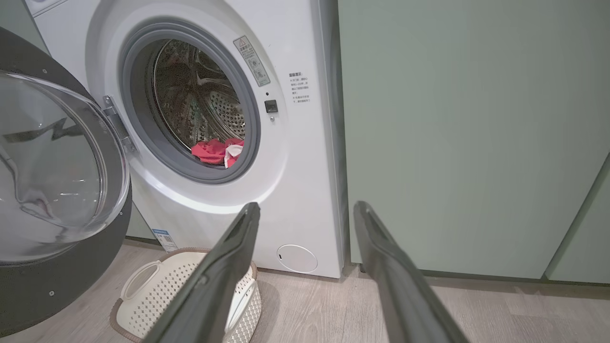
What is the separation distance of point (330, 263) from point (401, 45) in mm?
508

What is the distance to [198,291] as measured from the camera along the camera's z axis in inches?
2.58

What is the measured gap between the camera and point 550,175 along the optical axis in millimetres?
390

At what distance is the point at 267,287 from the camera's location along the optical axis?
0.70 metres

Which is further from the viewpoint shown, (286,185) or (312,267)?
(312,267)

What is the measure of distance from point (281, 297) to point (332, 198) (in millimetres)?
353

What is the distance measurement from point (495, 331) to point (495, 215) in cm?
28.4

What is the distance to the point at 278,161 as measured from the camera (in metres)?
0.51

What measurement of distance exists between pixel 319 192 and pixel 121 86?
511 mm

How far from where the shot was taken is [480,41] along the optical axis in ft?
1.04

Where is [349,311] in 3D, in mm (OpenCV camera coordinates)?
(113, 313, 605)

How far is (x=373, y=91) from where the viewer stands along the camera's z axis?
388mm

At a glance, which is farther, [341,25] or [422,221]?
[422,221]

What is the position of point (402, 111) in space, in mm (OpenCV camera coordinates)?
(164, -137, 393)

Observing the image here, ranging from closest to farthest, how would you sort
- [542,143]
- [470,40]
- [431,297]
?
[431,297] → [470,40] → [542,143]

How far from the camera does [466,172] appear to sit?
1.388ft

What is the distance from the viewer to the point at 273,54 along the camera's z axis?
0.38m

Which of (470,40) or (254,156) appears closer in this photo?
(470,40)

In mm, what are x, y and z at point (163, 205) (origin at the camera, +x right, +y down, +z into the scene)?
(-421, 41, 682)

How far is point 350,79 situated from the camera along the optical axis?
386mm

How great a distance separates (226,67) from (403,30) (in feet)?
1.01

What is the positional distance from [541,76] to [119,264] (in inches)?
50.90

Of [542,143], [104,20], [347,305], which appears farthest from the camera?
[347,305]
